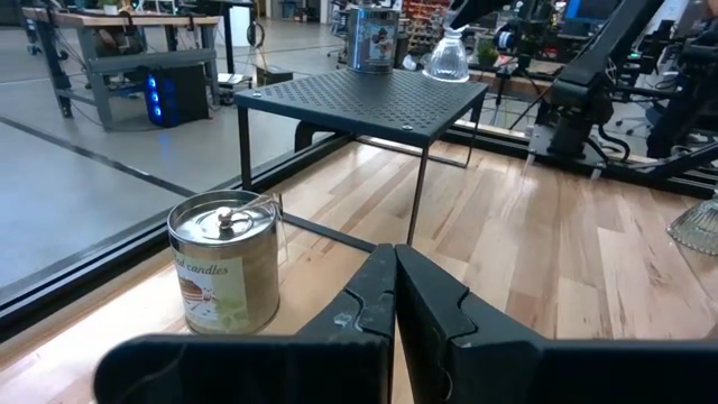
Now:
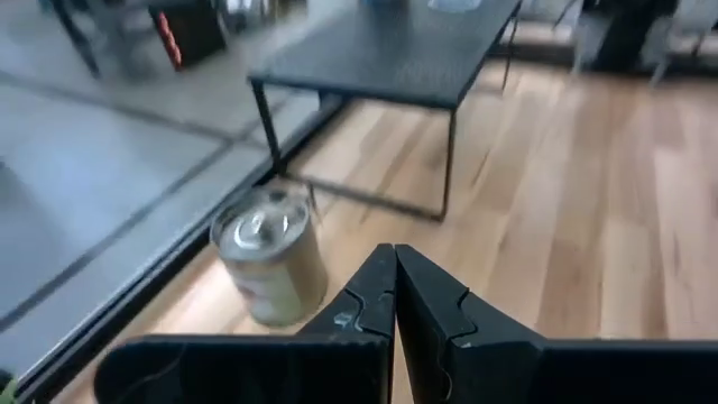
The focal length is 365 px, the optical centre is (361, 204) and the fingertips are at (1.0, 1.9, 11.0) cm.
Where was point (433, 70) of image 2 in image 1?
[410, 114]
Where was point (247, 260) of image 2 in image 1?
[201, 245]
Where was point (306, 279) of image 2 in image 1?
[259, 287]
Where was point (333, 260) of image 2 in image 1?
[289, 285]
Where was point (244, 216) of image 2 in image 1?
[206, 211]
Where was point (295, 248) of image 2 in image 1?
[256, 243]
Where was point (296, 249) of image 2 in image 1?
[256, 246]
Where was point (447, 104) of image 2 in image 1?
[421, 139]
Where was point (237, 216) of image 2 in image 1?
[199, 209]
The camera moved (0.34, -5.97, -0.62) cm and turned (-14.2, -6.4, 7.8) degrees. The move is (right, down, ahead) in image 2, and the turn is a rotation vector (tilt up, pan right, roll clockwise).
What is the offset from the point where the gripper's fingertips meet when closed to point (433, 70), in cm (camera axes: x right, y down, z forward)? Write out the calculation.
In image 1: (410, 114)
Lens distortion: small
With the camera's turn undone = (410, 114) rotated by (14.2, 6.4, -7.8) degrees = (439, -3)
Shift in y = -3 - 70 = -73 px
Pixels from centre = -3 - 204 = -207 px
Depth = (focal length × move down - pixels from centre × move ahead) / shift = (365 × (-5.97) - (-207) × (-0.62)) / (-73) = (-2179.05 - 128.34) / (-73) = -2307.39 / (-73) = 31.6 cm
Right of the camera = (x - centre x) × depth / focal length = (433 - 361) × 31.6 / 365 = 6.2 cm
Down from the camera = (y - centre y) × depth / focal length = (70 - 204) × 31.6 / 365 = -11.6 cm
From the fingertips = (right, down, depth) - fingertips = (6.2, -11.6, 31.6) - (1.0, 1.9, 11.0) = (5.2, -13.5, 20.6) cm
Between the fingers? no
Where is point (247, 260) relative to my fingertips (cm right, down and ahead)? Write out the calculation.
In image 1: (201, 245)
Lens distortion: small
With the camera's turn undone = (201, 245) rotated by (14.2, 6.4, -7.8) degrees = (249, 172)
Shift in y = 172 - 260 = -88 px
Pixels from centre = 172 - 204 = -32 px
Depth = (focal length × move down - pixels from centre × move ahead) / shift = (365 × (-5.97) - (-32) × (-0.62)) / (-88) = (-2179.05 - 19.84) / (-88) = -2198.89 / (-88) = 25.0 cm
Right of the camera = (x - centre x) × depth / focal length = (247 - 361) × 25.0 / 365 = -7.8 cm
Down from the camera = (y - centre y) × depth / focal length = (260 - 204) × 25.0 / 365 = 3.8 cm
From the fingertips = (right, down, depth) - fingertips = (-7.8, 3.8, 25.0) - (1.0, 1.9, 11.0) = (-8.8, 1.9, 14.0) cm
Between the fingers? no
